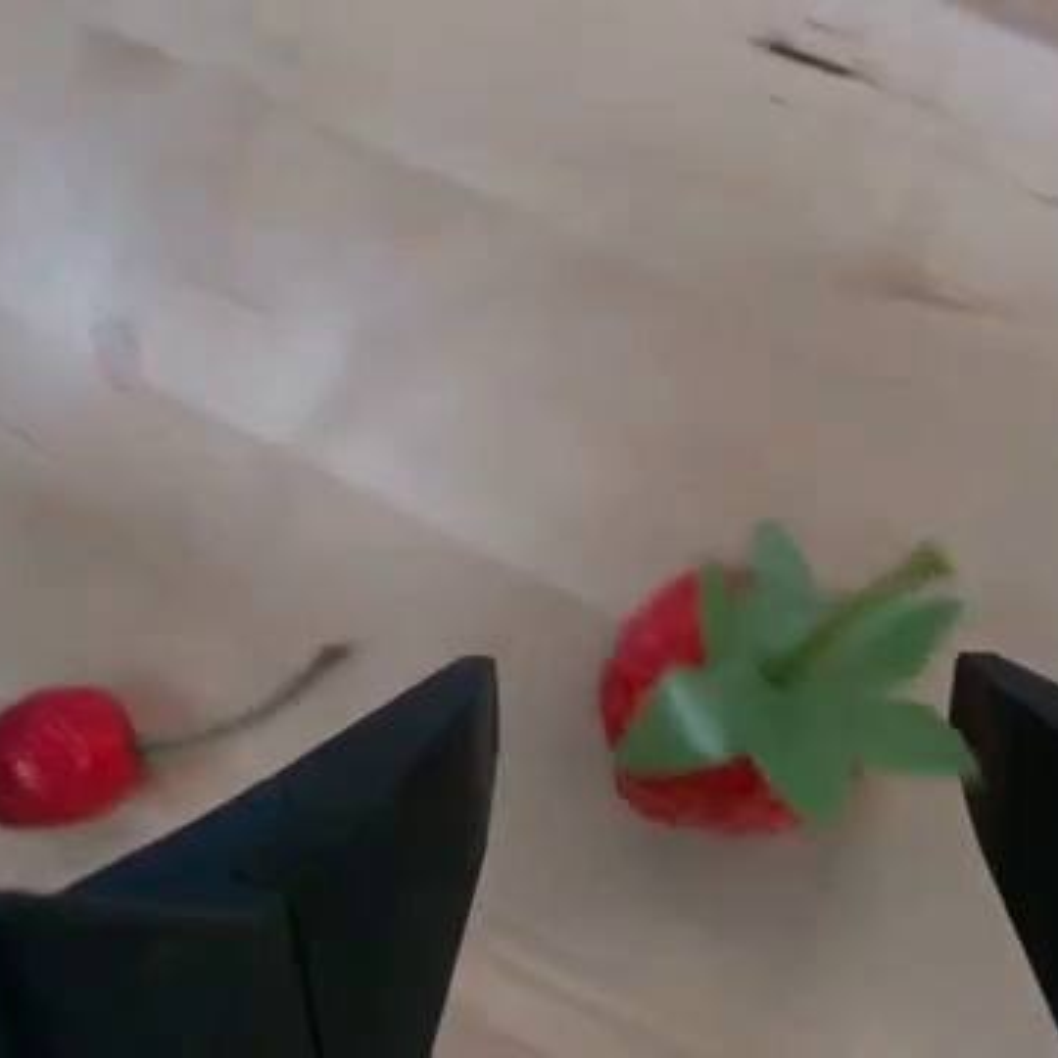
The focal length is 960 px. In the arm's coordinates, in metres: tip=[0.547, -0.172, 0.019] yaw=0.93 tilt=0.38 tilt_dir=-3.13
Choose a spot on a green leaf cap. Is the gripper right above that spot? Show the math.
Green leaf cap: at (715, 706)
Going straight down, the gripper lands at: (736, 695)
Gap right in the image: about 0.000 m
Gap up in the image: about 0.002 m
Image right, in the arm's axes = (cos(yaw), sin(yaw)) = (cos(0.93), sin(0.93)) = (0.598, 0.802)
Image up, in the arm's axes = (-sin(yaw), cos(yaw)) = (-0.802, 0.598)
Move = gap right * image right + gap up * image up = 0.000 * (0.598, 0.802) + 0.002 * (-0.802, 0.598) = (-0.002, 0.001) m
Target = tip + move = (0.547, -0.172) + (-0.002, 0.001) = (0.545, -0.171) m
Distance to move = sqrt((-0.002)^2 + 0.001^2) = 0.002 m
Lined up (within 0.02 m)? 0.002 < 0.02, so yes
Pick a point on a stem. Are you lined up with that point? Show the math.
Stem: at (292, 692)
Going straight down, the gripper lands at: (736, 695)
Gap right in the image: about -0.069 m
Gap up in the image: about -0.006 m
Image right, in the arm's axes = (cos(yaw), sin(yaw)) = (cos(0.93), sin(0.93)) = (0.598, 0.802)
Image up, in the arm's axes = (-sin(yaw), cos(yaw)) = (-0.802, 0.598)
Move = gap right * image right + gap up * image up = -0.069 * (0.598, 0.802) + (-0.006) * (-0.802, 0.598) = (-0.036, -0.059) m
Target = tip + move = (0.547, -0.172) + (-0.036, -0.059) = (0.511, -0.231) m
Distance to move = sqrt((-0.036)^2 + (-0.059)^2) = 0.069 m
Lined up (within 0.02 m)? 0.069 >= 0.02, so no
